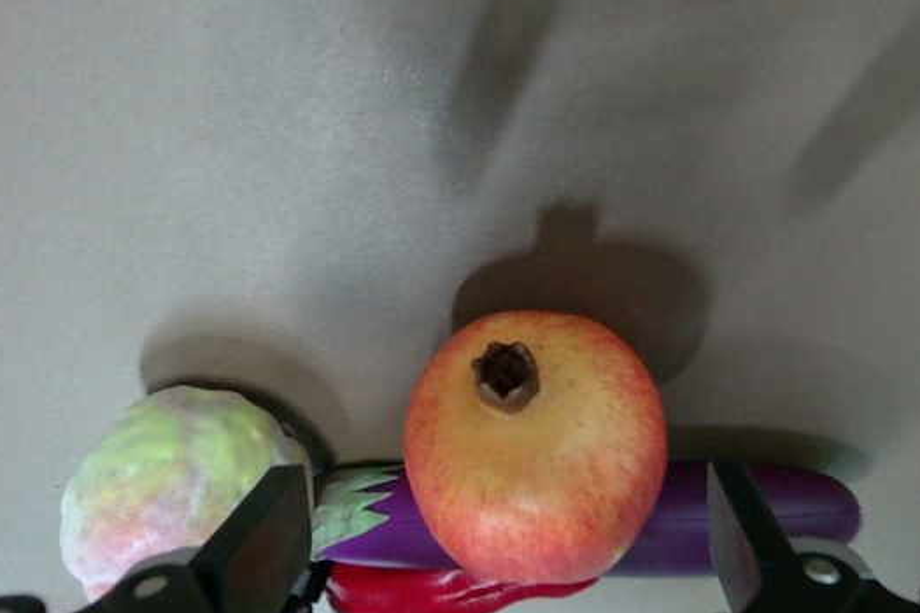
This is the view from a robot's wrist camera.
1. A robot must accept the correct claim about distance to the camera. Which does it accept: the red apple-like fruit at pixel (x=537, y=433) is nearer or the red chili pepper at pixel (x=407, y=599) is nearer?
The red apple-like fruit is nearer
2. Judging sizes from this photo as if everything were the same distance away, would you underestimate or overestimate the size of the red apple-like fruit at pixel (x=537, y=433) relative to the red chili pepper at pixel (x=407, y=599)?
Overestimate
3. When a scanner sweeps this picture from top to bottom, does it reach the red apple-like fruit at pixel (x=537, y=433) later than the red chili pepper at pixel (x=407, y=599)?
No
